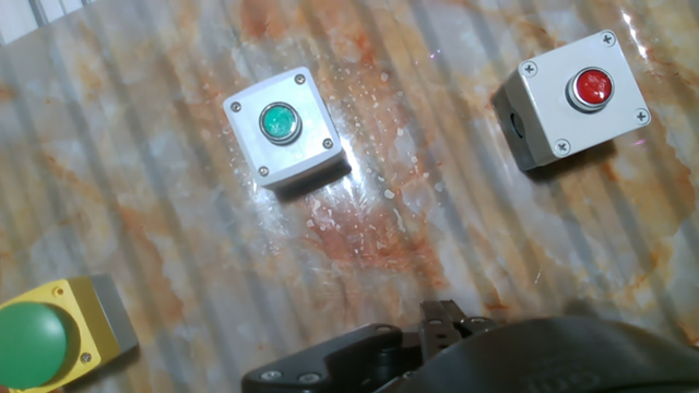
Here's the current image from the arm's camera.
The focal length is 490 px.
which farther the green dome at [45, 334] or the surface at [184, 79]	the surface at [184, 79]
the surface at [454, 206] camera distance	17.0 inches
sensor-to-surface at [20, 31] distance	17.9 inches
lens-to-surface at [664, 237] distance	16.8 inches
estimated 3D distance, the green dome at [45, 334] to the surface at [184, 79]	9.2 inches
